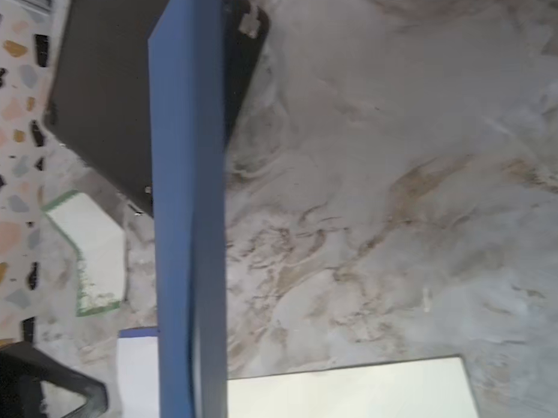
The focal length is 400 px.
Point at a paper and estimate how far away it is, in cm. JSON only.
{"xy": [93, 234], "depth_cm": 55.6}
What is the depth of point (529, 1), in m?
0.248
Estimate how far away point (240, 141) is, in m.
0.399
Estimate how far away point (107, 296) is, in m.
0.542
